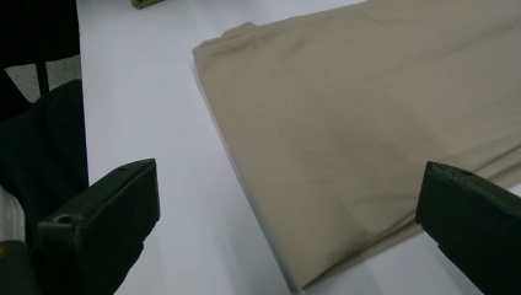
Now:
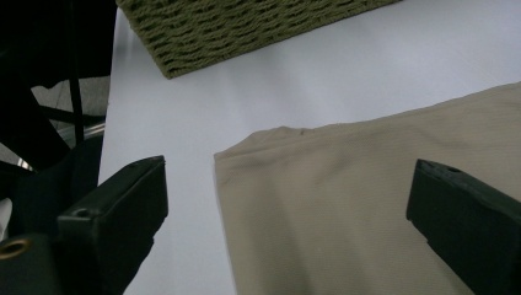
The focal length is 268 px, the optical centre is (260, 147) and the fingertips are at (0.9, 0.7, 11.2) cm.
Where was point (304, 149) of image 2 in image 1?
[269, 34]
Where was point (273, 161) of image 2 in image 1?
[245, 46]
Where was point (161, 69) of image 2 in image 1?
[131, 0]
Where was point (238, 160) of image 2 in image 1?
[216, 47]
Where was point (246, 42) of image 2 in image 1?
out of view
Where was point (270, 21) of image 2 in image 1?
out of view
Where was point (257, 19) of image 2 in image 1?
out of view
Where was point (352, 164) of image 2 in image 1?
[310, 40]
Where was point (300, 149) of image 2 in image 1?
[266, 34]
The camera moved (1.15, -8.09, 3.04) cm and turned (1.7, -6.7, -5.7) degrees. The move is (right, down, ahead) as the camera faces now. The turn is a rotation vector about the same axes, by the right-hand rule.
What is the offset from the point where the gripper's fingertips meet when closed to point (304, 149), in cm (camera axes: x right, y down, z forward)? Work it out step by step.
Same point in image 1: (269, 34)
Lens distortion: small
With the camera's turn undone = (269, 34) rotated by (-1.7, 6.7, 5.7) degrees = (311, 45)
Parallax in y = 45 - 149 = -104 px
Pixels from centre = 45 - 147 = -102 px
Depth = (focal length * move down - pixels from centre * move ahead) / parallax = (268 * (-8.09) - (-102) * 3.04) / (-104) = (-2168.12 - (-310.08)) / (-104) = -1858.04 / (-104) = 17.9 cm
Right of the camera = (x - centre x) * depth / focal length = (304 - 260) * 17.9 / 268 = 2.9 cm
Down from the camera = (y - centre y) * depth / focal length = (149 - 147) * 17.9 / 268 = 0.1 cm
Offset = (right, down, depth) - fingertips = (2.9, 0.1, 17.9) - (0.9, 0.7, 11.2) = (2.0, -0.6, 6.7) cm
Would closing now pinch that exact spot? no
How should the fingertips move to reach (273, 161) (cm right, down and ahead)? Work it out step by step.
Same point in image 1: (245, 46)
Lens distortion: small
With the camera's turn undone = (245, 46) rotated by (-1.7, 6.7, 5.7) degrees = (286, 55)
Parallax in y = 55 - 161 = -106 px
Pixels from centre = 55 - 147 = -92 px
Depth = (focal length * move down - pixels from centre * move ahead) / parallax = (268 * (-8.09) - (-92) * 3.04) / (-106) = (-2168.12 - (-279.68)) / (-106) = -1888.44 / (-106) = 17.8 cm
Right of the camera = (x - centre x) * depth / focal length = (273 - 260) * 17.8 / 268 = 0.9 cm
Down from the camera = (y - centre y) * depth / focal length = (161 - 147) * 17.8 / 268 = 0.9 cm
Offset = (right, down, depth) - fingertips = (0.9, 0.9, 17.8) - (0.9, 0.7, 11.2) = (0.0, 0.2, 6.6) cm
Would closing now pinch that exact spot? no
